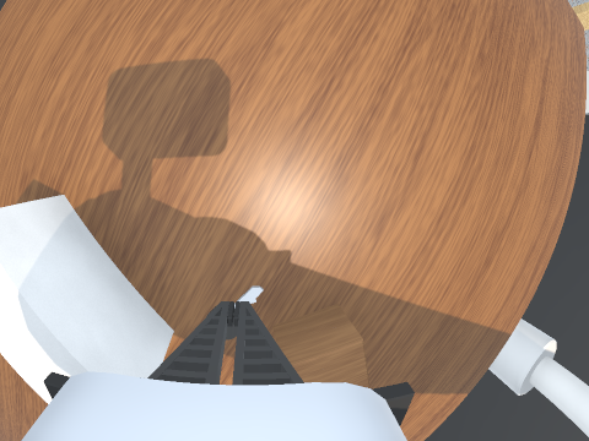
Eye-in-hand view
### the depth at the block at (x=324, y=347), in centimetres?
~13.3 centimetres

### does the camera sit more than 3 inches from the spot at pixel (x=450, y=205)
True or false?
True

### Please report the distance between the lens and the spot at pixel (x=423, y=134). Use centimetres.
~16.3 centimetres

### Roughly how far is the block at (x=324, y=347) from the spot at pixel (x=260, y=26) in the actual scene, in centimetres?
~17.9 centimetres

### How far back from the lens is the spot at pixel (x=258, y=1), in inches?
~5.1 inches

